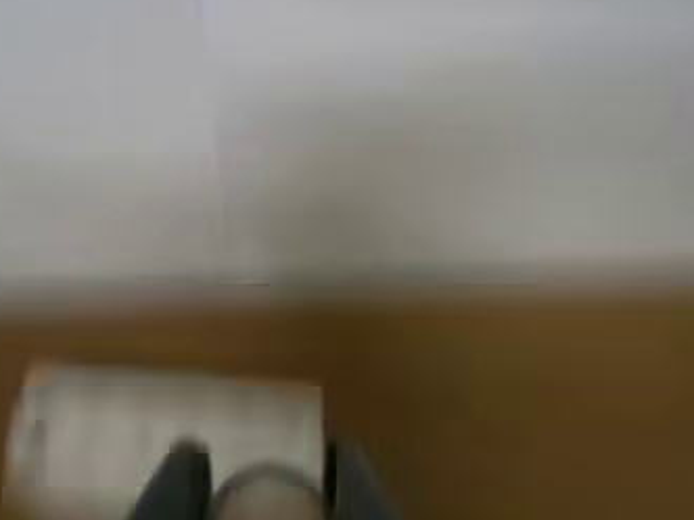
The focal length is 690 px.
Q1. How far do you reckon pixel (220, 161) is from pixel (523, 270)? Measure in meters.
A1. 0.245

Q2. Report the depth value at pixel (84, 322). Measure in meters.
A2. 0.527

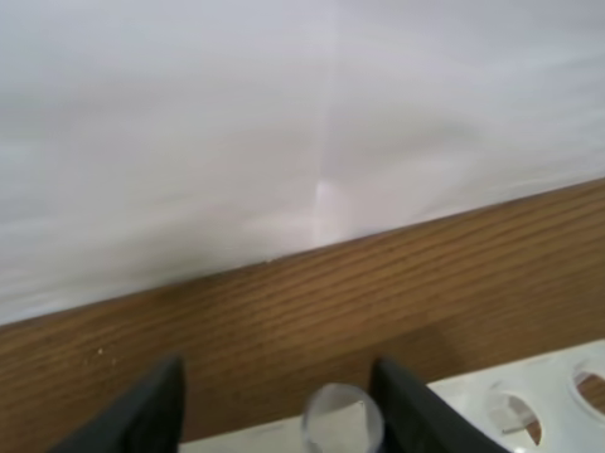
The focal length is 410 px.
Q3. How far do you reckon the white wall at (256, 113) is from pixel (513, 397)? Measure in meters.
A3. 0.161

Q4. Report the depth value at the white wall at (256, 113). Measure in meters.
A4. 0.206

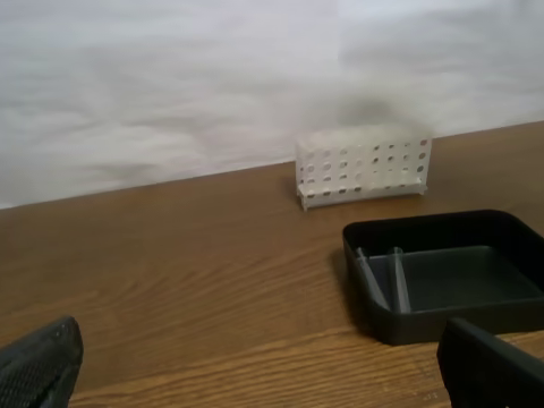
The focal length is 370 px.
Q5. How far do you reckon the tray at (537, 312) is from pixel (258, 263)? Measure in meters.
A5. 0.257

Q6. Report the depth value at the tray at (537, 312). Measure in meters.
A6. 0.300

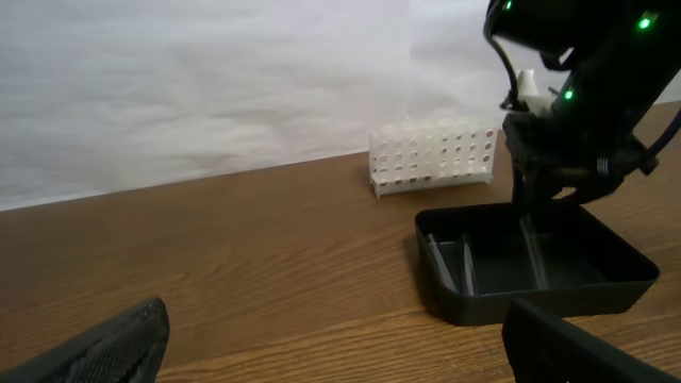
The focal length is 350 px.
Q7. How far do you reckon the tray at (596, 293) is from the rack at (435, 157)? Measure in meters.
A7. 0.256

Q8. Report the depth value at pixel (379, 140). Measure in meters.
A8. 0.471

